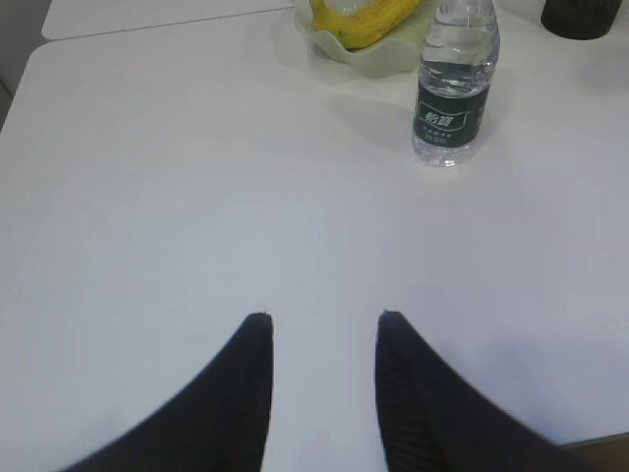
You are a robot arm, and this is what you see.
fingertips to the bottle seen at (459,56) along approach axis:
0.289 m.
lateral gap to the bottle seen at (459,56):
Right 0.104 m.
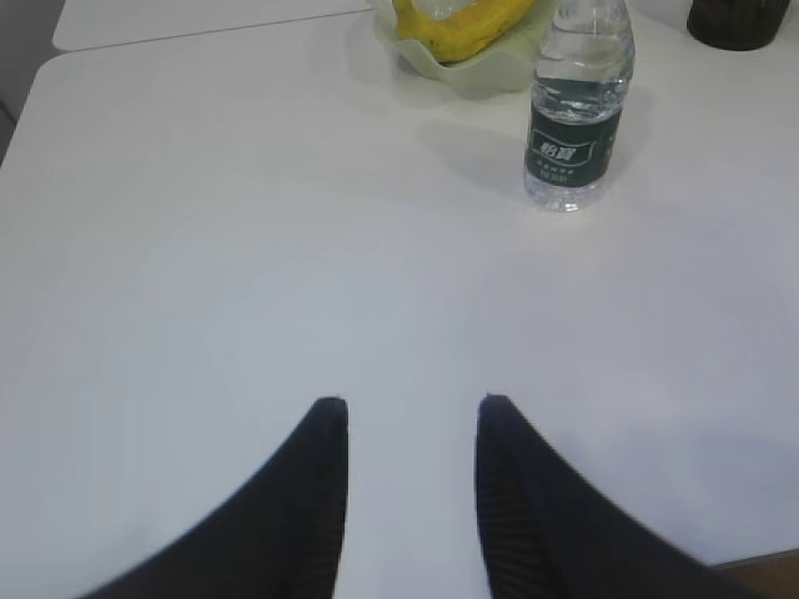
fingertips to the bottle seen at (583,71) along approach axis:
0.289 m.
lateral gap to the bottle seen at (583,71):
Right 0.104 m.
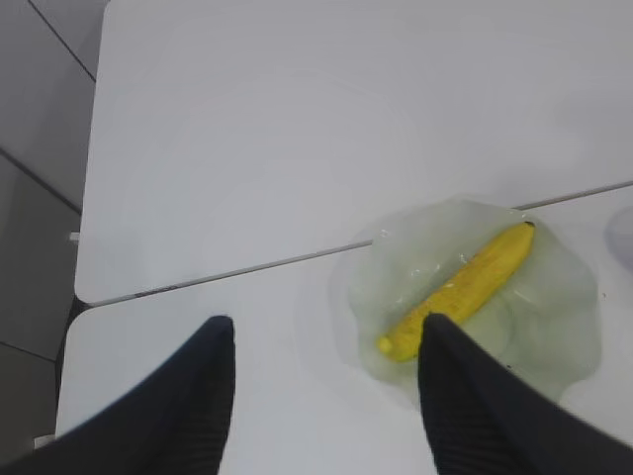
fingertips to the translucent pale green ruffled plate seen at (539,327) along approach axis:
0.300 m.
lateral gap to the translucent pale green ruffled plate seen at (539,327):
Right 0.207 m.
